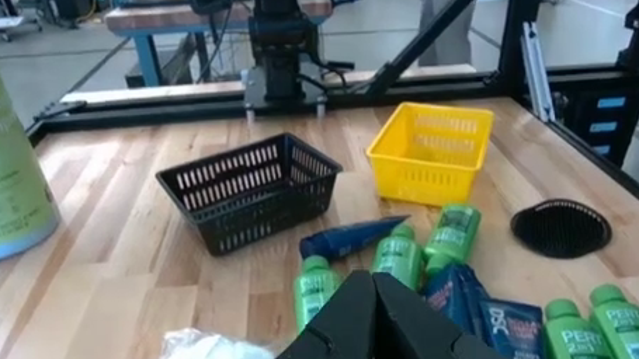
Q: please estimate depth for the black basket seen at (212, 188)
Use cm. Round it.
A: approximately 49 cm
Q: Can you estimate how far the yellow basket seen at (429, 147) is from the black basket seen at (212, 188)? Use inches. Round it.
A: approximately 11 in
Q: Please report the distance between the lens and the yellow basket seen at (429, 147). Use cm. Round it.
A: approximately 57 cm
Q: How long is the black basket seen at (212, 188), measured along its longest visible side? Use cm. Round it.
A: approximately 16 cm
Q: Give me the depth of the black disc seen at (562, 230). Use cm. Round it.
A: approximately 43 cm
